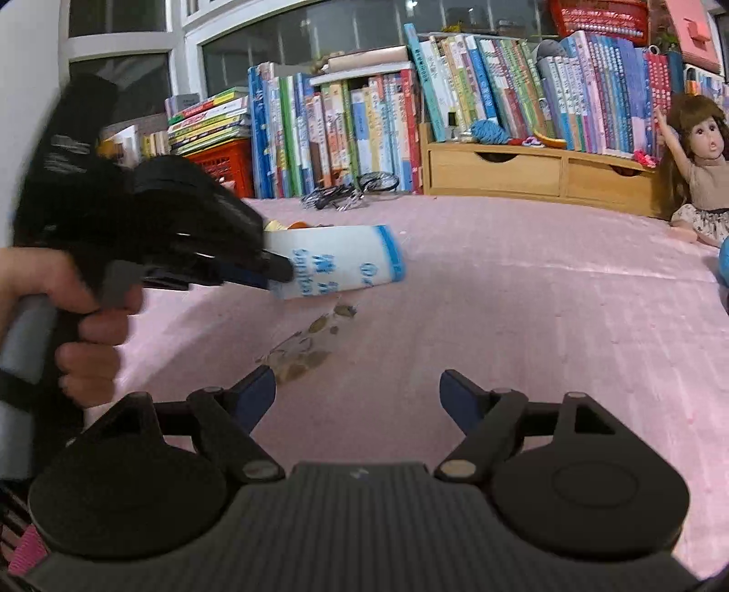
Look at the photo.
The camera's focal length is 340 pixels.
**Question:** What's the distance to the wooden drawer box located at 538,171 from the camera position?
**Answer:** 496 mm.

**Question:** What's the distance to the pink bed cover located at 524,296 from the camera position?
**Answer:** 246 mm.

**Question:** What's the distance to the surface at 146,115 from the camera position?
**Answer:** 763 mm.

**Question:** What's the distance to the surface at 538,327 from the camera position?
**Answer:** 210 mm.

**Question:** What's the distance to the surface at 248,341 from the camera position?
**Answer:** 234 mm.

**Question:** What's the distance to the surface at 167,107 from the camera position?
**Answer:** 788 mm.

